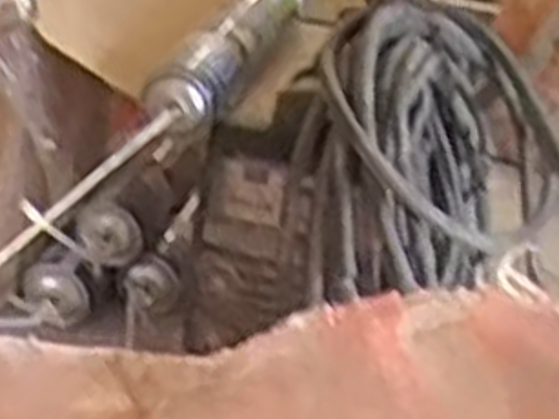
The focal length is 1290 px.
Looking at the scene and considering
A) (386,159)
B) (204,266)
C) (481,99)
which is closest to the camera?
(386,159)

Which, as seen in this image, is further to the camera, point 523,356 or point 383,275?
point 383,275

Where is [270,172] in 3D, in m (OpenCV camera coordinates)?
(-0.008, -0.031, 1.072)

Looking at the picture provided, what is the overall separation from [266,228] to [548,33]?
677 mm

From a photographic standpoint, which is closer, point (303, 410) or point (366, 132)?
point (303, 410)

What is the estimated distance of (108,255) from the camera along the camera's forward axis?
1.186 m

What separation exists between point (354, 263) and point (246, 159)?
15.4 centimetres

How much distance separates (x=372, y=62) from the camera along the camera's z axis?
1043 millimetres

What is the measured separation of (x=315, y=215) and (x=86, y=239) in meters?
0.272

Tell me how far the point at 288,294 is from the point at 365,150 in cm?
14.1

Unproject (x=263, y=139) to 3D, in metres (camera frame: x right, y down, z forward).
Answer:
(-0.014, -0.058, 1.076)

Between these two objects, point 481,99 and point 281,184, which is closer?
point 281,184

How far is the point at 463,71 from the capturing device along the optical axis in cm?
122.9

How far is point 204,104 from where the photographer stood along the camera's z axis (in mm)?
1049

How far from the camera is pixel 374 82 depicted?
3.374ft

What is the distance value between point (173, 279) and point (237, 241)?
14.0 cm

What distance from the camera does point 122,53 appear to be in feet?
3.649

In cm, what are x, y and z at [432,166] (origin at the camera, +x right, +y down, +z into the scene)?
(14.7, -4.1, 126.9)

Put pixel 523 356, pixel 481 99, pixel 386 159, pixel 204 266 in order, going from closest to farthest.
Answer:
pixel 523 356 < pixel 386 159 < pixel 204 266 < pixel 481 99

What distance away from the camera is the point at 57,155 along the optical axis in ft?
3.754

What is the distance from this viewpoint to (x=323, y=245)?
99.9 cm

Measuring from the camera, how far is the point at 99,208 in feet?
3.847

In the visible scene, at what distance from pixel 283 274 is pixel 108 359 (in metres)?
0.505
